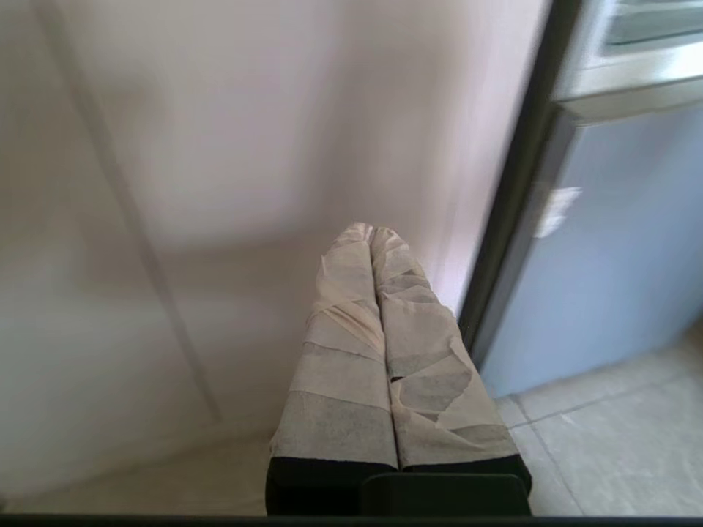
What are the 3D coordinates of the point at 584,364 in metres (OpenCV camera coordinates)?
(0.548, 0.238, 1.164)

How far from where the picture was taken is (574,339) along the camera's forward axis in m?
1.048

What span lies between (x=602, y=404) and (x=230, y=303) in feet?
3.105

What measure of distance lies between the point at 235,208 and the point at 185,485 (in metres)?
0.698

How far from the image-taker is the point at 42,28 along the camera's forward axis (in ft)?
1.362

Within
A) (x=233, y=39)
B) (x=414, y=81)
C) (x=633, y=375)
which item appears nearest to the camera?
(x=233, y=39)

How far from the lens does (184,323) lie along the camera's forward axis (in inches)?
29.57

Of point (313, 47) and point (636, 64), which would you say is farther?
point (636, 64)

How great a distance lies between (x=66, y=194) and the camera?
53.3cm

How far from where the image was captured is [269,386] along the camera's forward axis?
965 mm

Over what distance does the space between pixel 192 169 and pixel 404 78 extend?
27.3cm

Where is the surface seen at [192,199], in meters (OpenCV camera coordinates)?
(-0.201, -0.081, 0.593)

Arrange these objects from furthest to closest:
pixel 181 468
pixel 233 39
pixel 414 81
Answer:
pixel 181 468 > pixel 414 81 > pixel 233 39

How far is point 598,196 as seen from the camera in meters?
0.712

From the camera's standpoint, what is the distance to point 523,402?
117.7 cm

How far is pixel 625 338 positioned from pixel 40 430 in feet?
4.018

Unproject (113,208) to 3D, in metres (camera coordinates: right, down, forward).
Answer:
(-0.289, -0.067, 0.567)

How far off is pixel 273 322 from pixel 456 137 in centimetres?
41.8

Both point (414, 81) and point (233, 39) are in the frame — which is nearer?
point (233, 39)

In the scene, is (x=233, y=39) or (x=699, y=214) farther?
(x=699, y=214)

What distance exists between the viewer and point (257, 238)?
2.208ft

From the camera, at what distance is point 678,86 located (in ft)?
2.211

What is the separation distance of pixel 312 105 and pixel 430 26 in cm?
15.5
